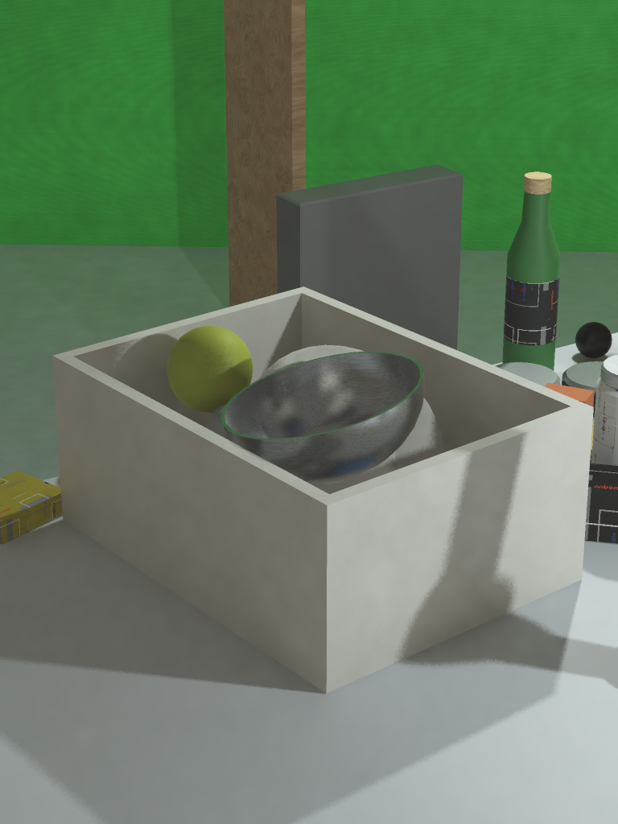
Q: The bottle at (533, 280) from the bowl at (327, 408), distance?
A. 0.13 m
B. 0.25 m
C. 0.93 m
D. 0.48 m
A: D. 0.48 m
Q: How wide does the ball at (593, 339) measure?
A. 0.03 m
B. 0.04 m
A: B. 0.04 m
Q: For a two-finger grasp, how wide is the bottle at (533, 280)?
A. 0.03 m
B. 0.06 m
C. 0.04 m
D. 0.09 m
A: B. 0.06 m
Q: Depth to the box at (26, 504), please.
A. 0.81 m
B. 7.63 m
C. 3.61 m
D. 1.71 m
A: D. 1.71 m
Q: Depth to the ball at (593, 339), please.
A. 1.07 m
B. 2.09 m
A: B. 2.09 m
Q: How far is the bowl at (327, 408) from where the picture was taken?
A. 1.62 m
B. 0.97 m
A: A. 1.62 m
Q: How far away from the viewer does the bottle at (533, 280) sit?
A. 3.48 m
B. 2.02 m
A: B. 2.02 m
